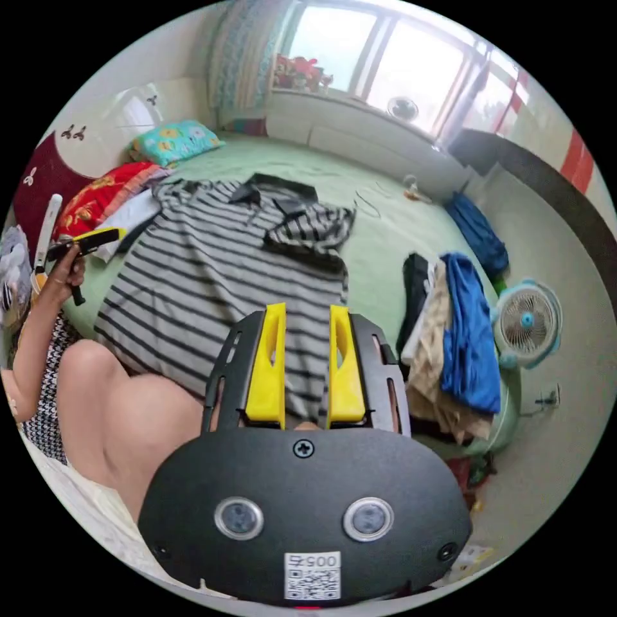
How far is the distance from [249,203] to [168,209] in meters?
0.24

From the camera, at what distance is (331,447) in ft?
0.15

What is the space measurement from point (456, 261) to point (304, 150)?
1.20 meters

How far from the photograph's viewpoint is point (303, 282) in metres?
0.36

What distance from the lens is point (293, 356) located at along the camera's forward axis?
0.953 ft

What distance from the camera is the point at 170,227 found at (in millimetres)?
354

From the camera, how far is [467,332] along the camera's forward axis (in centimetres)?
22.1

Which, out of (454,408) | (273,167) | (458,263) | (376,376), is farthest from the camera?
(273,167)

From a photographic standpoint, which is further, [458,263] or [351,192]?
[351,192]

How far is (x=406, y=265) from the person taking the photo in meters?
0.44

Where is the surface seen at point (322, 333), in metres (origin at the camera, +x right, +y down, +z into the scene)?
(0.023, 0.038, 0.315)

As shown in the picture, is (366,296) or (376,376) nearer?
(376,376)

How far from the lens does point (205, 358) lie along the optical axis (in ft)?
0.81

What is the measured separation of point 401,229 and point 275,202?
46.8cm

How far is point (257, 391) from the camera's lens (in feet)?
0.22

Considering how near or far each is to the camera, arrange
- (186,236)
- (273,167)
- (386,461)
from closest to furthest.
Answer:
(386,461)
(186,236)
(273,167)

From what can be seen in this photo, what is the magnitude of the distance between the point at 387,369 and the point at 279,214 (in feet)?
1.59

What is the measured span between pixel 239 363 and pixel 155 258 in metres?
0.43

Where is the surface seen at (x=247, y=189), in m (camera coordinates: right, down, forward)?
(-0.191, -0.371, 0.454)

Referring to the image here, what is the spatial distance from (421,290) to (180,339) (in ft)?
1.64

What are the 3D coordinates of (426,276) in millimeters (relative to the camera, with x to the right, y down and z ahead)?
(290, -86, 387)

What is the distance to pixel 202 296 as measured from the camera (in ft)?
0.97

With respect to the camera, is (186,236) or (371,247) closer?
(186,236)
